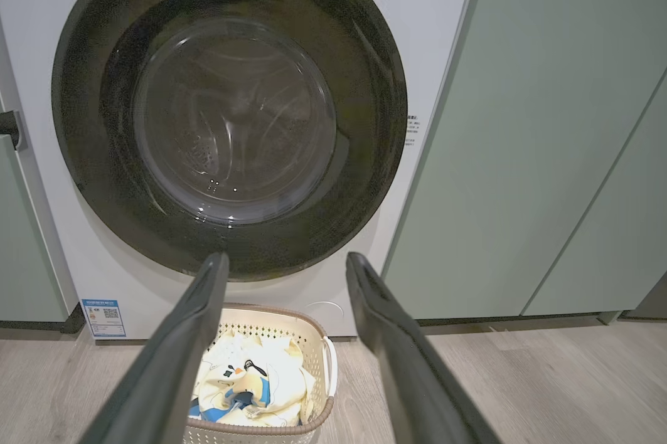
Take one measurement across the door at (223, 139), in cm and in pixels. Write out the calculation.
Real size ≈ 47.5 cm
Endpoints: (56, 139), (405, 139)
Size in the image = 405 - 56 = 349 px
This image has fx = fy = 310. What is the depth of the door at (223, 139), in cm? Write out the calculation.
Depth = focal length * real size / size in the image = 310 * 47.5 / 349 = 42.2 cm
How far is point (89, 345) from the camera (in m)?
0.674
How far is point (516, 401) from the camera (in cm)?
64.0
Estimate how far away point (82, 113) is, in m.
0.393
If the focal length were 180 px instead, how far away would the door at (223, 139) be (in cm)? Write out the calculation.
Depth = focal length * real size / size in the image = 180 * 47.5 / 349 = 24.5 cm
